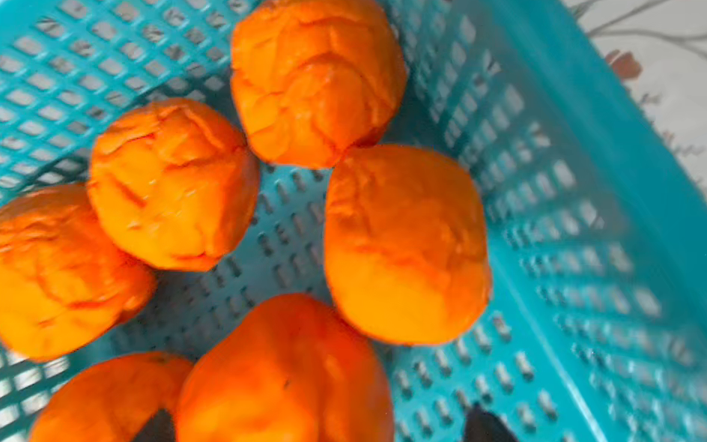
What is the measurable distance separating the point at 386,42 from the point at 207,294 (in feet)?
0.455

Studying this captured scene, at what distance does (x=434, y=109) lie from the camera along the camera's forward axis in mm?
197

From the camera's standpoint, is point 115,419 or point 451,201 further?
point 115,419

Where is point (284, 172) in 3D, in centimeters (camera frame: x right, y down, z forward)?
(-3.2, -2.2, 23.0)

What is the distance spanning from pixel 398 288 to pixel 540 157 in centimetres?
5.5

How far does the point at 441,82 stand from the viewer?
173mm

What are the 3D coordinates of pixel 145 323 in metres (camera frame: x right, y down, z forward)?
(-0.102, 0.045, 0.248)

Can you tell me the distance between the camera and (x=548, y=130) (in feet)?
0.398

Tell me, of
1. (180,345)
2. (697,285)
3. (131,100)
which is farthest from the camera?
(180,345)

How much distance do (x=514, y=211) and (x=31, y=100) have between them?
18.8 cm

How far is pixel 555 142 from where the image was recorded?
0.398ft

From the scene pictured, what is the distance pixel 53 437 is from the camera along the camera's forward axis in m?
0.181

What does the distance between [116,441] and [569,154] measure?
0.562ft

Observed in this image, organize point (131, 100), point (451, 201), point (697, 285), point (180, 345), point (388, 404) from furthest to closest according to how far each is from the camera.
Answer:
point (180, 345)
point (131, 100)
point (388, 404)
point (451, 201)
point (697, 285)

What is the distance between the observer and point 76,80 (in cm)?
18.7

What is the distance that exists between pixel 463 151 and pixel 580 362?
0.084 m

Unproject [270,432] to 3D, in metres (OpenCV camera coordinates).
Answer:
(-0.026, 0.059, 0.160)

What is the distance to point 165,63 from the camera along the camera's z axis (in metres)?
0.199

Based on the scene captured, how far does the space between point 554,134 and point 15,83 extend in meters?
0.183

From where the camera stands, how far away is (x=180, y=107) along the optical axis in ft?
0.633

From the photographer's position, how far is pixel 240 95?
0.189 meters

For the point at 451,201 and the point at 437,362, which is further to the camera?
the point at 437,362

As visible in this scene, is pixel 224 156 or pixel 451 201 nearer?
pixel 451 201
